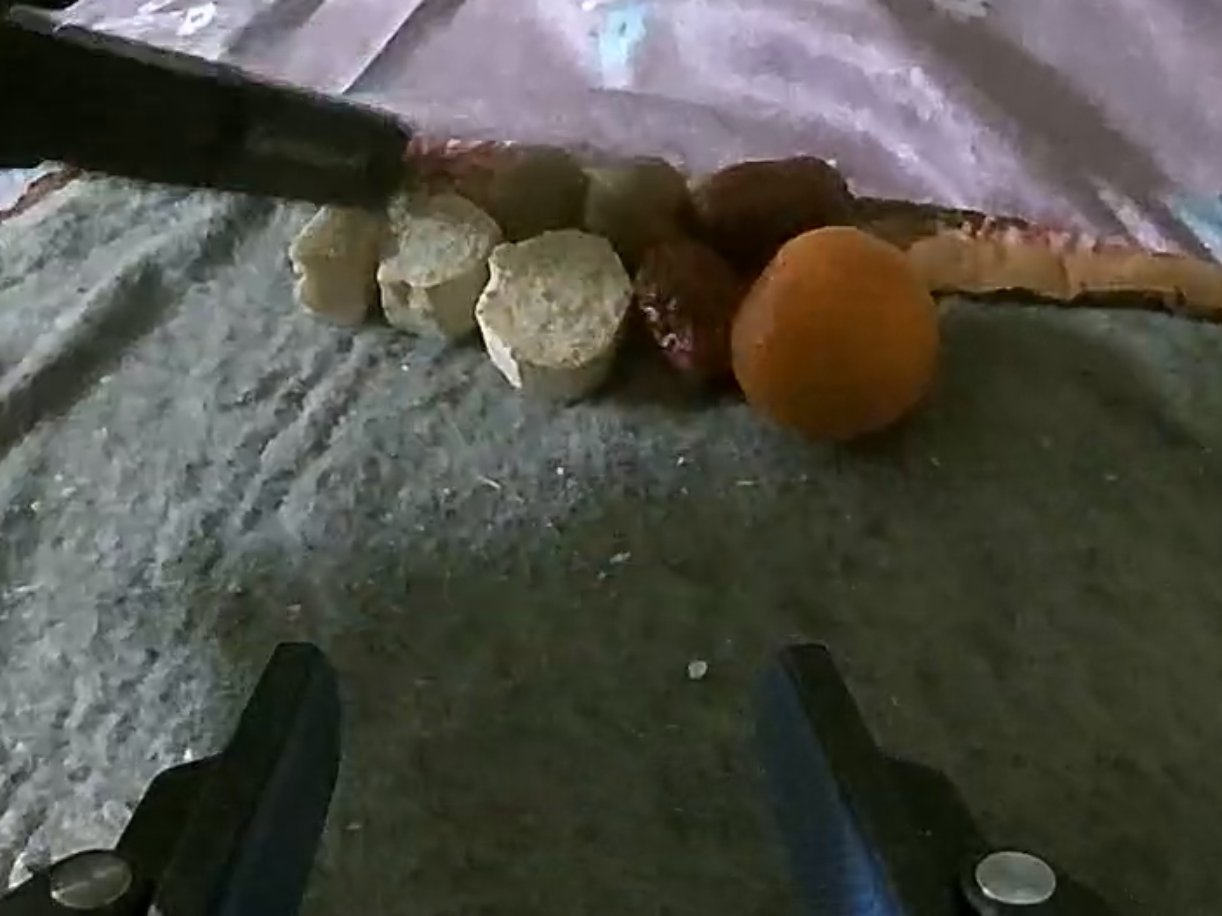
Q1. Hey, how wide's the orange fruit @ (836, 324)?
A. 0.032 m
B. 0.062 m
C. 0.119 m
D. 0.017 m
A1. A

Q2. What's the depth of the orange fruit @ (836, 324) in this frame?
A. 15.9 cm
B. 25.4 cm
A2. A

